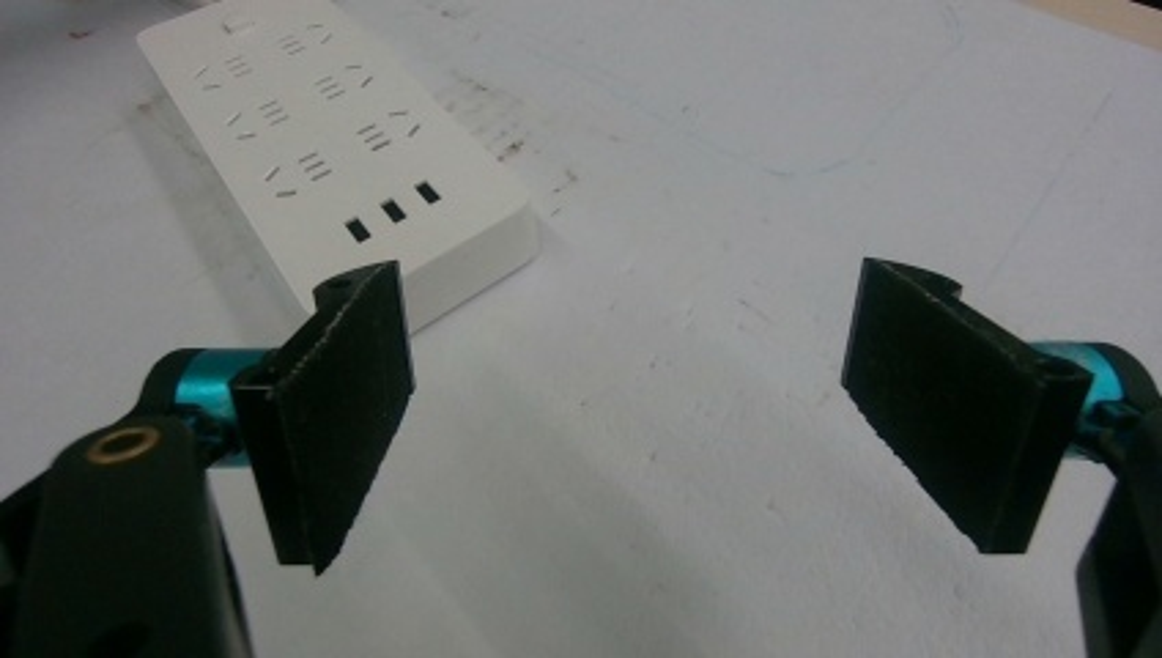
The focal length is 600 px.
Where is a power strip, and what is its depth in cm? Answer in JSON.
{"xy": [365, 185], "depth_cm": 21.8}
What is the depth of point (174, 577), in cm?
5.0
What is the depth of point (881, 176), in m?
0.25
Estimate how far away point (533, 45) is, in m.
0.32
